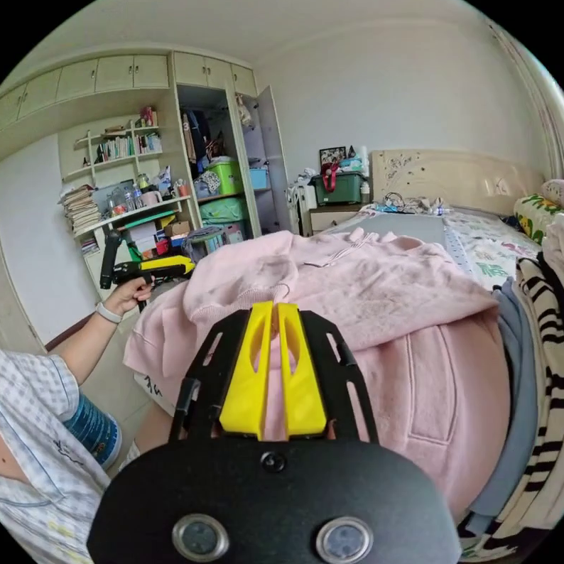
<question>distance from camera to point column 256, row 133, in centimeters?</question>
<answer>Approximately 216.8 centimeters.</answer>
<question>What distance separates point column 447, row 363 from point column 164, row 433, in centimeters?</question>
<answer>Approximately 47.0 centimeters.</answer>
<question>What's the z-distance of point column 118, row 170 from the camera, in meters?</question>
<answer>Approximately 1.454 meters.</answer>
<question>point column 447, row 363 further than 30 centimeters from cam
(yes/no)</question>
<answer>No.</answer>
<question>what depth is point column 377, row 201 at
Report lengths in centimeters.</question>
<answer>Approximately 176.0 centimeters.</answer>
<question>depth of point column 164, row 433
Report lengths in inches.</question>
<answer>Approximately 11.2 inches.</answer>
